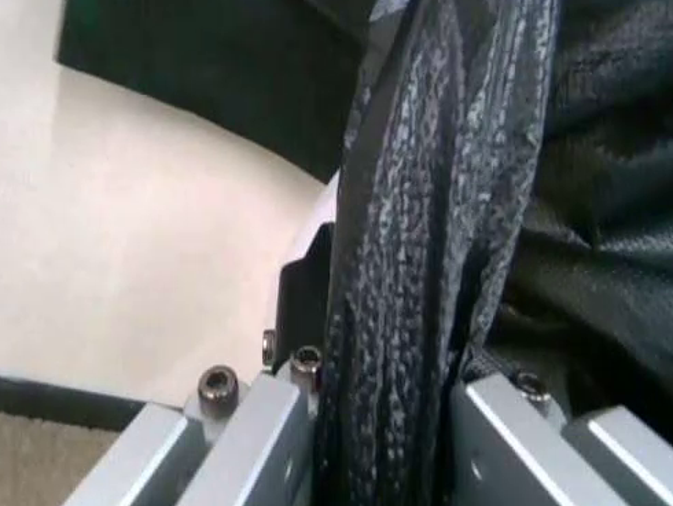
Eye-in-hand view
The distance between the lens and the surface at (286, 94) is 415mm.
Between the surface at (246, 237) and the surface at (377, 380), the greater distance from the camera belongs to the surface at (246, 237).
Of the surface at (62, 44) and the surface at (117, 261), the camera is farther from the surface at (117, 261).
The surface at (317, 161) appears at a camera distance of 464mm.
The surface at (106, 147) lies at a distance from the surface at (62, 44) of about 101mm.
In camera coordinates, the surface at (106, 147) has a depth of 415mm.
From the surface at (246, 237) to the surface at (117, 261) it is 147mm.
